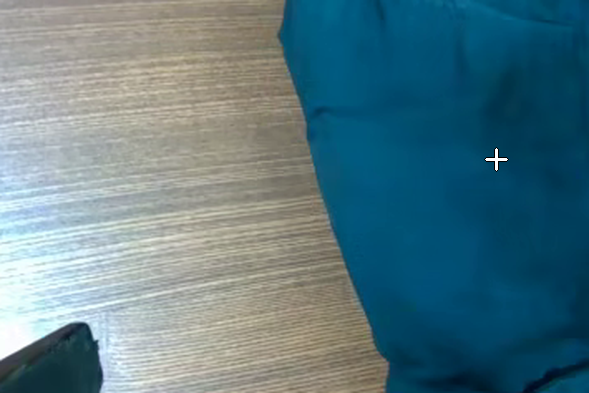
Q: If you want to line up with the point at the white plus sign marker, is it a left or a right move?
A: Right.
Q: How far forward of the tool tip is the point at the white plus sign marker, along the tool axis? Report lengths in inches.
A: 9 inches.
